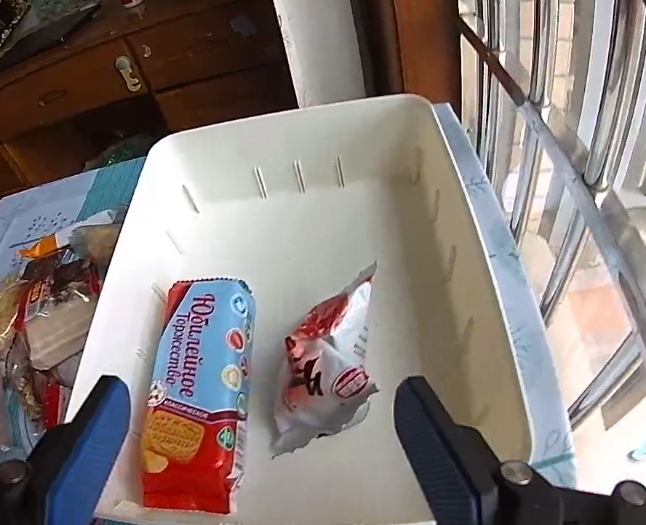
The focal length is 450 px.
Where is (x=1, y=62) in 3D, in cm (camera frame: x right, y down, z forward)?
(-81.9, -53.4, 85.4)

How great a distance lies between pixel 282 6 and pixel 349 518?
0.59 m

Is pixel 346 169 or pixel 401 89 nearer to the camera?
pixel 346 169

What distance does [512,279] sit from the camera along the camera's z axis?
1.056ft

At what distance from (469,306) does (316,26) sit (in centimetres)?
50.1

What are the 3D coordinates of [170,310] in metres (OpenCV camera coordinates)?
(-0.108, 0.035, 0.304)

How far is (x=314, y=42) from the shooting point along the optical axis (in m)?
0.61

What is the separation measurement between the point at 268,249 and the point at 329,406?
0.588 feet

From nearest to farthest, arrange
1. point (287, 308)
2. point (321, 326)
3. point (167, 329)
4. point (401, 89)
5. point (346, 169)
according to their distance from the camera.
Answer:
point (321, 326) → point (167, 329) → point (287, 308) → point (346, 169) → point (401, 89)

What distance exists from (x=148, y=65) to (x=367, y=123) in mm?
686

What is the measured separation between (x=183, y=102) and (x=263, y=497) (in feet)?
2.86

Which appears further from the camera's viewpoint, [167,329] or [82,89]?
[82,89]

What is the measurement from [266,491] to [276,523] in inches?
0.88

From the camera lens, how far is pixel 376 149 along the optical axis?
1.256 feet

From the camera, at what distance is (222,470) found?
23.3 centimetres

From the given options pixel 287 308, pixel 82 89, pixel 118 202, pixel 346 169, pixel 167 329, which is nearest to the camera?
pixel 167 329

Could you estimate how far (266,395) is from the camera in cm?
29.6

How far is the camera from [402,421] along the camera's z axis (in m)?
0.11

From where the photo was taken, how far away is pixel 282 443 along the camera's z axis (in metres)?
0.26

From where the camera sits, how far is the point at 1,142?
0.94 meters

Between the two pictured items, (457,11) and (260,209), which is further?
(457,11)

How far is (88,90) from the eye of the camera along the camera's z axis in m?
0.85

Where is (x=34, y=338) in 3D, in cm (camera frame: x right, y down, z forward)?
(-22.3, 6.1, 29.2)
